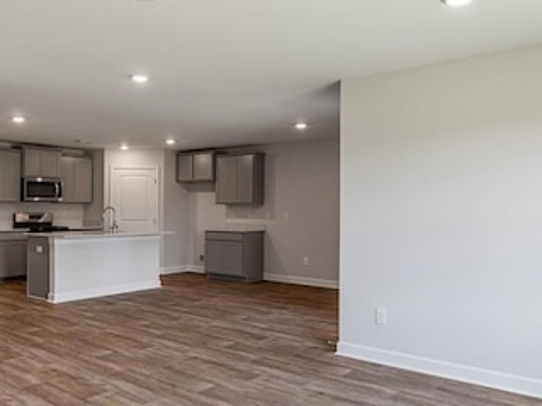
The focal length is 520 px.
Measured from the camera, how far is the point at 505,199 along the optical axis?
3856 mm

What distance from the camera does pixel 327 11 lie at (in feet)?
9.95

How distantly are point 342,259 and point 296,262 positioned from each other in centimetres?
445

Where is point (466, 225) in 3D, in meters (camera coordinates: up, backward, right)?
(-0.16, -4.01, 1.42)

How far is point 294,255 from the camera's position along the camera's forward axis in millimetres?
8977

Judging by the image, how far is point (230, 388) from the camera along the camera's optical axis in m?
3.58

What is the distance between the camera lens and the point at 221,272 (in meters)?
9.14

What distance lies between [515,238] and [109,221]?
7533 millimetres

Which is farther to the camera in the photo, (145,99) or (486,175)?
(145,99)

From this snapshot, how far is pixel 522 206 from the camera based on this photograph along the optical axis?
3796mm

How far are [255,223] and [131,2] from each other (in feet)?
22.5

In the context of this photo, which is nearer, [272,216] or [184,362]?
[184,362]

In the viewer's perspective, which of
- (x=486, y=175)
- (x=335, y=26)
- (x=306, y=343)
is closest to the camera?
(x=335, y=26)

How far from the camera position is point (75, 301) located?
21.6ft

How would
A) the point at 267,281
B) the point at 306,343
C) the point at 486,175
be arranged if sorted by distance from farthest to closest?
1. the point at 267,281
2. the point at 306,343
3. the point at 486,175

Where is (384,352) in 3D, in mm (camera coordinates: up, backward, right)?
(-1218, -4333, 904)

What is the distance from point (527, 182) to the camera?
12.4 feet

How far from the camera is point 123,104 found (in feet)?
17.9

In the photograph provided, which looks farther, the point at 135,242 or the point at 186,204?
the point at 186,204

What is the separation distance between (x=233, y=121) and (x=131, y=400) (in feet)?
13.6

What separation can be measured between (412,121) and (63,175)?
6805 millimetres

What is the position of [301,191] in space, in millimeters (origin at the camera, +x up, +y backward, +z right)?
(200, -8894, 484)

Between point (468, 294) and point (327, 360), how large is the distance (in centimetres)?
121
